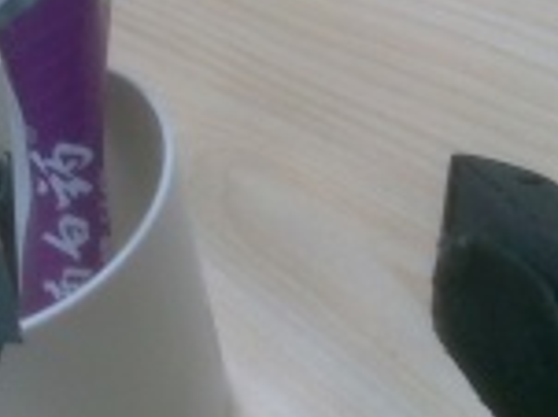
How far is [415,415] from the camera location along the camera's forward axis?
0.22 metres

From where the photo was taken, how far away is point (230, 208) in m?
0.27

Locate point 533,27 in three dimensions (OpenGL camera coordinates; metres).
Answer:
(0.093, 0.068, -0.312)

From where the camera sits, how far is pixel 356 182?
270mm

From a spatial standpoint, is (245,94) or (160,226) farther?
(245,94)

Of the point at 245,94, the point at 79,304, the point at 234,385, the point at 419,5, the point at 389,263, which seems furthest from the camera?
the point at 419,5

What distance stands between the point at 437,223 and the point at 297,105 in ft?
0.23

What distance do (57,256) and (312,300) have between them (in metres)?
0.10

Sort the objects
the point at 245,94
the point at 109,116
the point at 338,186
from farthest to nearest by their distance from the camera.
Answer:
1. the point at 245,94
2. the point at 338,186
3. the point at 109,116

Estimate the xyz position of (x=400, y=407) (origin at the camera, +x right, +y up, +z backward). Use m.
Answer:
(0.030, -0.051, -0.219)

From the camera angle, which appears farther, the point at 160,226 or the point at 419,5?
the point at 419,5

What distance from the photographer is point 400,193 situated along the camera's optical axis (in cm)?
26.6

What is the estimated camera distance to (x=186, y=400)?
0.600 feet

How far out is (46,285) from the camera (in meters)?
0.16

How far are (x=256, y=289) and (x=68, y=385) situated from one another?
105mm

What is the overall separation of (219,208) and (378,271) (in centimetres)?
5.6

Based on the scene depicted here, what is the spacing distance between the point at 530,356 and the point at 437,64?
23.2 cm

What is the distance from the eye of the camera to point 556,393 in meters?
0.08

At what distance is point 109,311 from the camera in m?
0.14

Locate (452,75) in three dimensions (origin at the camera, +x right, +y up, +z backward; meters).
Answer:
(0.061, 0.048, -0.300)

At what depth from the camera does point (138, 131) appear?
0.561 feet

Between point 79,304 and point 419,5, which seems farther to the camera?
point 419,5

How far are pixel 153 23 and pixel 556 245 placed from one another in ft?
0.93
